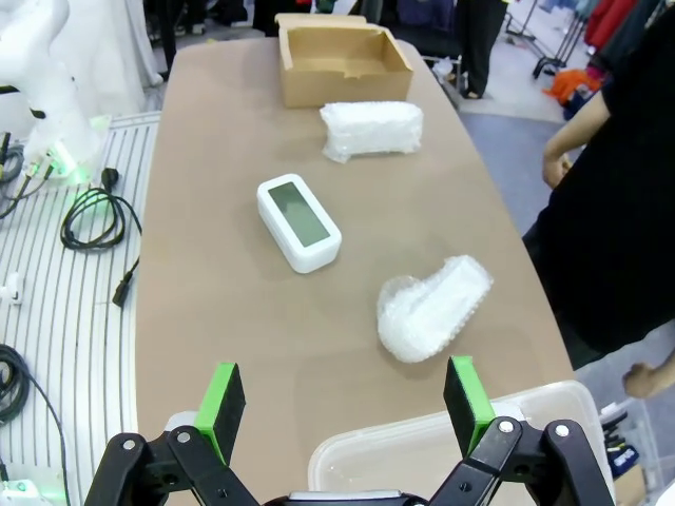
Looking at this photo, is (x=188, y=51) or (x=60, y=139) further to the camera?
(x=188, y=51)

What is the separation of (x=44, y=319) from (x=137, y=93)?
66.65 inches

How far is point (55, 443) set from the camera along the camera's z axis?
1.478 feet

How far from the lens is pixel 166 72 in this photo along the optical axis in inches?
81.21

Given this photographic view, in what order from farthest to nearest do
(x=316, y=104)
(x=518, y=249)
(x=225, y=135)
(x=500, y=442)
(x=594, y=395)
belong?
1. (x=594, y=395)
2. (x=316, y=104)
3. (x=225, y=135)
4. (x=518, y=249)
5. (x=500, y=442)

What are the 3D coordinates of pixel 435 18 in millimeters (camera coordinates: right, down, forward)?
(617, -1548, 2059)

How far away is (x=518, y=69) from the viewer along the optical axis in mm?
2823

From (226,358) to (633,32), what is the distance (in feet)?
9.661

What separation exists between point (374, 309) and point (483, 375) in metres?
0.172

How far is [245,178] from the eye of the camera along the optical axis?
59.0 centimetres

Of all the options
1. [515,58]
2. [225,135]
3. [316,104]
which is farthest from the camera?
[515,58]

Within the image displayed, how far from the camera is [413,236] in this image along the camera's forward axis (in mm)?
570

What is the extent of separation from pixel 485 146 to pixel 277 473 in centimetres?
222.7

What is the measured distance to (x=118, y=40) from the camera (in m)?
1.399

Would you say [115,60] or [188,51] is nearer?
[188,51]

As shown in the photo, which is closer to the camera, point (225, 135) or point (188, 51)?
point (225, 135)

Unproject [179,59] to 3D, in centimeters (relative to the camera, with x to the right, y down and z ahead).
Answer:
(-36.6, -46.8, 75.5)

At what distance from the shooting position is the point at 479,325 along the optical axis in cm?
50.8

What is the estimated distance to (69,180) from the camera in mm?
696

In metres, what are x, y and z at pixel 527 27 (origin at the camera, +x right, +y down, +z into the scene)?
(2.064, -2.543, 3.282)

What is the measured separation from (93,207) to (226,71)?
40.4 centimetres

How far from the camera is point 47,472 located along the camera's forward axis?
1.362ft

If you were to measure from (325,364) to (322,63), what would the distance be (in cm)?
65.0
